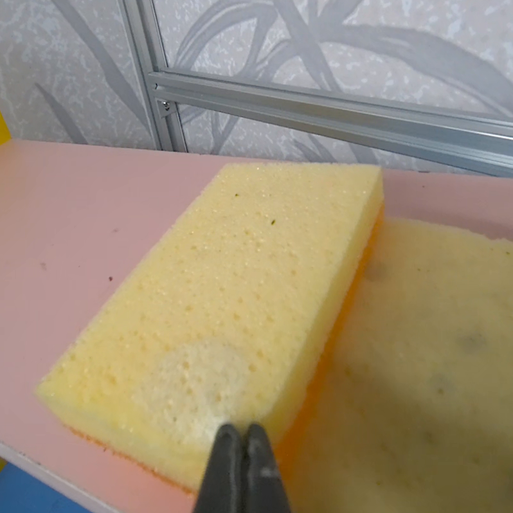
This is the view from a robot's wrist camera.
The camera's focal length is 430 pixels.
**If you measured the yellow sponge at pixel (197,351) with a tape, what would you get along its longest side in cm? A rough figure will do. Reply in plain English.**
Estimated 12 centimeters.

**How far is the yellow sponge at pixel (197,351) from me, looking through this camera in cm? A rough figure will do. Reply in plain English.**
Estimated at 11 centimeters.

